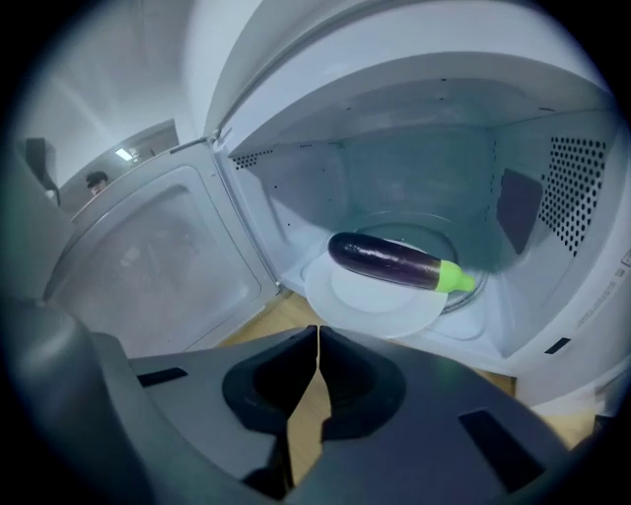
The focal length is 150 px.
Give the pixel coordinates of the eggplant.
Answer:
(394,263)

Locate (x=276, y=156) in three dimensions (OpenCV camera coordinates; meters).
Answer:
(-0.057, -0.133, 0.183)

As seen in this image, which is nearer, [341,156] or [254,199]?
[254,199]

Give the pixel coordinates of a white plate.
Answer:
[360, 301]

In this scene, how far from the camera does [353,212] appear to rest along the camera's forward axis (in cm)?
35.2

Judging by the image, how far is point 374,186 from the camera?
0.301 metres

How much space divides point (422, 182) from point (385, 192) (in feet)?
0.256

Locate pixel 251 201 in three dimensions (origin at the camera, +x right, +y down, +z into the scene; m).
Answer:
(-0.083, -0.063, 0.174)

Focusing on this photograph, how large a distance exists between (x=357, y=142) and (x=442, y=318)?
0.326 metres

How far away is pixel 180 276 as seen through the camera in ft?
0.478

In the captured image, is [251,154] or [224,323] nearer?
[251,154]

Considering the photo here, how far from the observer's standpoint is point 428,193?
0.235 meters

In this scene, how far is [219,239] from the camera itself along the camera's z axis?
0.543 ft

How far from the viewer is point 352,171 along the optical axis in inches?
12.13

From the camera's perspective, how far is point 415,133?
0.187 metres

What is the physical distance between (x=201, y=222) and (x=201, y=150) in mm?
81

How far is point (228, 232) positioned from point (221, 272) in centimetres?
5.6

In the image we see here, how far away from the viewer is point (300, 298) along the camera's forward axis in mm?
248

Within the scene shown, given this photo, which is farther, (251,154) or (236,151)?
(251,154)
